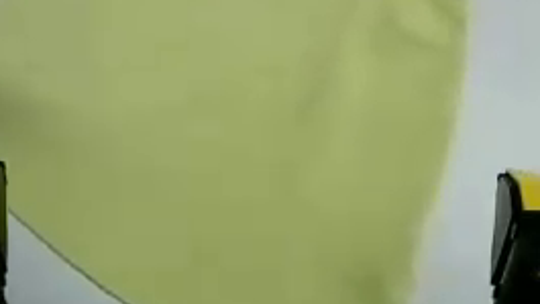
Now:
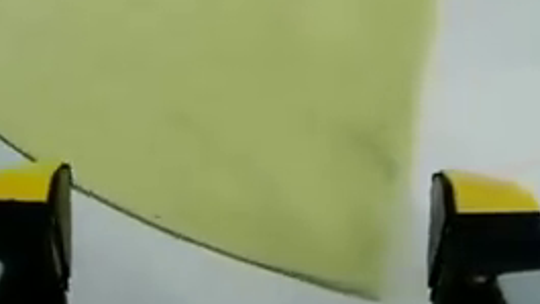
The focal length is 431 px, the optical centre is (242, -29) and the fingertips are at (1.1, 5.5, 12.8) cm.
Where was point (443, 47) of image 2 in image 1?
[450, 188]
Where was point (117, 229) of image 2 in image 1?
out of view
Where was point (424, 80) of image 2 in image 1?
[430, 219]
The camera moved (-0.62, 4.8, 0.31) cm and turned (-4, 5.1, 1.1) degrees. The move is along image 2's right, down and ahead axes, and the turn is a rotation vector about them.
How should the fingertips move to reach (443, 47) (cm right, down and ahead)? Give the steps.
Match in image 1: (450, 188)
Lens distortion: too large to triangulate
Depth ≈ 15.5 cm
Right of the camera ≈ 7.9 cm
Down from the camera ≈ 3.0 cm
Offset = (right, down, depth) − fingertips = (7.9, 3.0, 15.5) − (1.1, 5.5, 12.8) = (6.8, -2.5, 2.7) cm
Between the fingers? no
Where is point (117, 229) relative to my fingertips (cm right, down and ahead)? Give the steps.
Match in image 1: out of view, so can't triangulate
Depth ≈ 13.4 cm
Right of the camera ≈ -4.6 cm
Down from the camera ≈ 9.5 cm
Offset = (right, down, depth) − fingertips = (-4.6, 9.5, 13.4) − (1.1, 5.5, 12.8) = (-5.7, 4.0, 0.6) cm
Between the fingers? no
